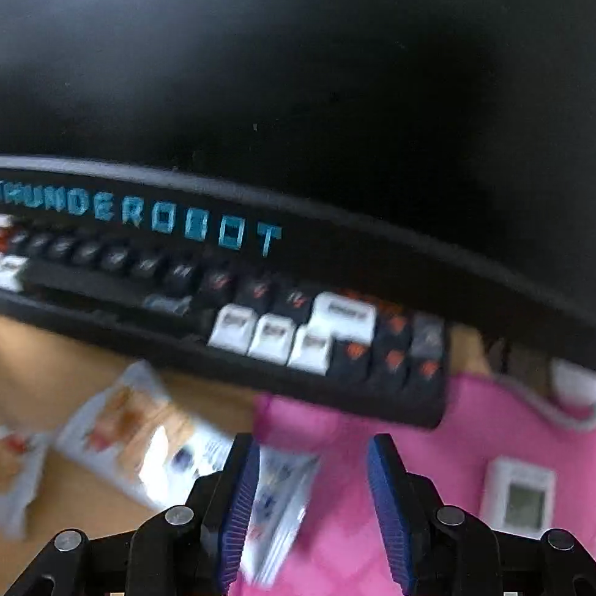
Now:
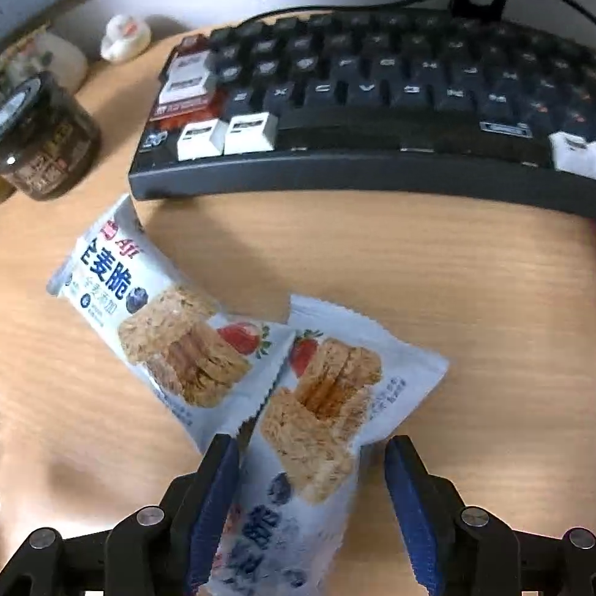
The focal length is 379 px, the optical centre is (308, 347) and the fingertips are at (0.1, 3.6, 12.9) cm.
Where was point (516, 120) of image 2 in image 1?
[187, 293]
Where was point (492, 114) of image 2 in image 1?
[168, 286]
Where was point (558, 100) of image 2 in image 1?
[248, 273]
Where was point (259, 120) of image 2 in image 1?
[18, 264]
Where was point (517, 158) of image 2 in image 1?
[175, 329]
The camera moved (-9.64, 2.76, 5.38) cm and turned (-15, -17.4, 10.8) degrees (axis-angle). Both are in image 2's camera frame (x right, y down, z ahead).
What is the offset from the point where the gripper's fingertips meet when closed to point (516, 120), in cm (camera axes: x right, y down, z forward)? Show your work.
Same point in image 1: (187, 293)
Lens distortion: too large to triangulate
Depth ≈ 11.4 cm
Right of the camera ≈ 8.3 cm
Down from the camera ≈ -9.1 cm
From the fingertips = (right, down, depth) − fingertips = (8.3, -9.1, 11.4) − (0.1, 3.6, 12.9) = (8.2, -12.7, -1.5) cm
Between the fingers? no
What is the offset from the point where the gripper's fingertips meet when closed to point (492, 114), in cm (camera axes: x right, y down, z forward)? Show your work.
Same point in image 1: (168, 286)
Lens distortion: too large to triangulate
Depth ≈ 11.6 cm
Right of the camera ≈ 7.3 cm
Down from the camera ≈ -9.3 cm
From the fingertips = (right, down, depth) − fingertips = (7.3, -9.3, 11.6) − (0.1, 3.6, 12.9) = (7.2, -12.9, -1.3) cm
Between the fingers? no
